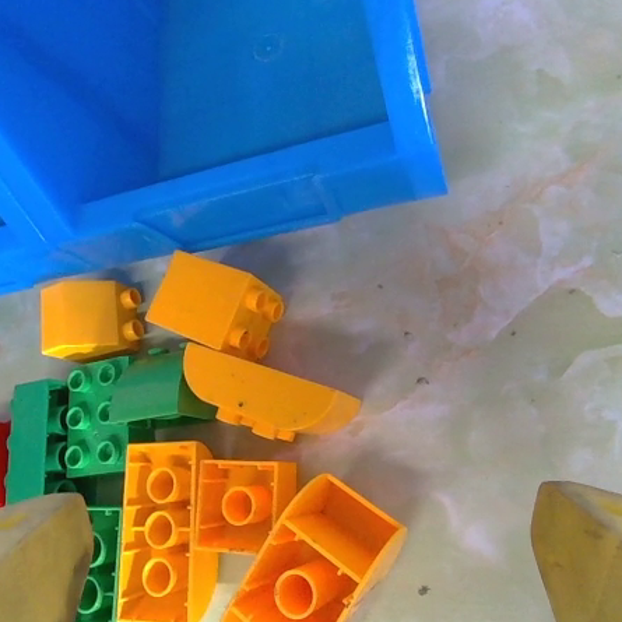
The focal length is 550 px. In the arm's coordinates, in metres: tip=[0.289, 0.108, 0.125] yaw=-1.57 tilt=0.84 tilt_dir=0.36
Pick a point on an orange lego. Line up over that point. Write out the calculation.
Orange lego: at (331, 545)
Where the gripper would land: (429, 502)
Error right in the picture ≈ -0.025 m
Error up in the picture ≈ -0.011 m
Picture right, in the arm's axes = (cos(yaw), sin(yaw)) = (cos(-1.57), sin(-1.57)) = (0.001, -1.000)
Picture up, in the arm's axes = (-sin(yaw), cos(yaw)) = (1.000, 0.001)
Move = error right × picture right + error up × picture up = -0.025 × (0.001, -1.000) + (-0.011) × (1.000, 0.001) = (-0.011, 0.025) m
Goal = tip + move = (0.289, 0.108) + (-0.011, 0.025) = (0.278, 0.133) m
Length of the move = √((-0.011)² + 0.025²) = 0.027 m
Lined up before the move (within 0.02 m)? 0.027 ≥ 0.02, so no
